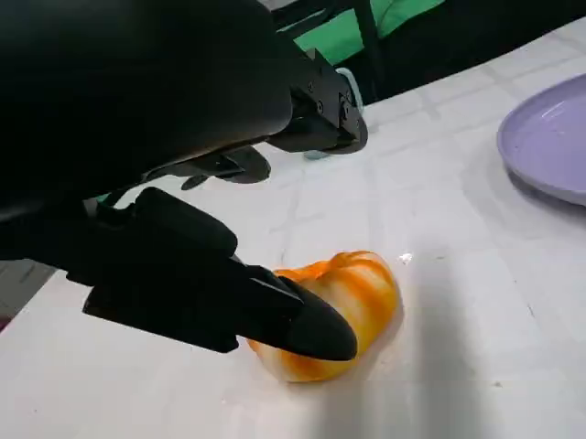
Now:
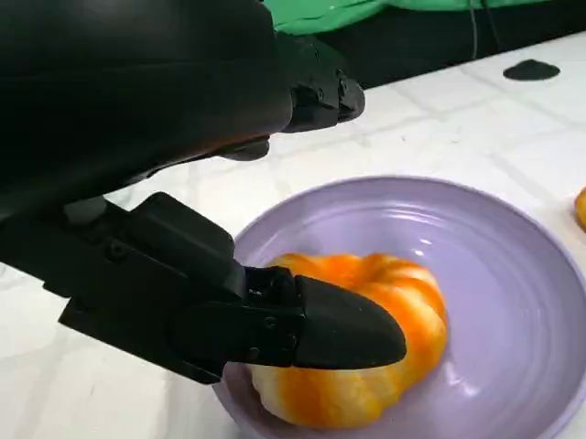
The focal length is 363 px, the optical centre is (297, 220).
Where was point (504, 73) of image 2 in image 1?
out of view
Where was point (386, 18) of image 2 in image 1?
out of view
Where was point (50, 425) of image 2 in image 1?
[393, 234]
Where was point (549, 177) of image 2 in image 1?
out of view
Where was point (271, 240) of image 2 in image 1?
[534, 121]
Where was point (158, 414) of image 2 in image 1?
[476, 221]
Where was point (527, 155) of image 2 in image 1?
out of view
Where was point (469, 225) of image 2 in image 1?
out of view
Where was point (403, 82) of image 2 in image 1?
out of view
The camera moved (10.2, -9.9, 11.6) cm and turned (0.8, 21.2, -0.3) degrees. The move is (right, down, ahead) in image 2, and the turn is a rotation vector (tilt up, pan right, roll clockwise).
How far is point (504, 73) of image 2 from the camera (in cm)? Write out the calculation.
Match in image 1: out of view, so can't triangulate
Depth by eye ≈ 43.7 cm
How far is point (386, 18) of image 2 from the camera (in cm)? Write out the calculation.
Match in image 1: out of view, so can't triangulate
Depth by eye ≈ 45.1 cm
